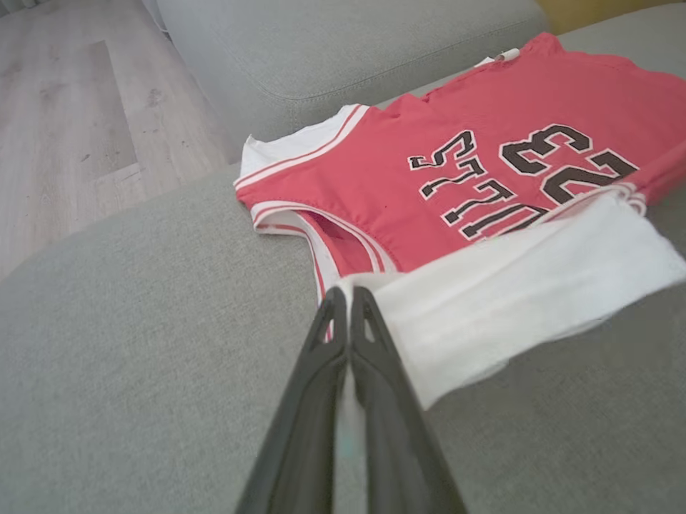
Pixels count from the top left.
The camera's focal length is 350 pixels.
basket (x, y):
not in this picture
depth to the point at (642, 359):
18.8 cm
closest between the point at (507, 482) and the point at (36, 442):
the point at (507, 482)
pixel of the sofa backrest:
(334, 50)
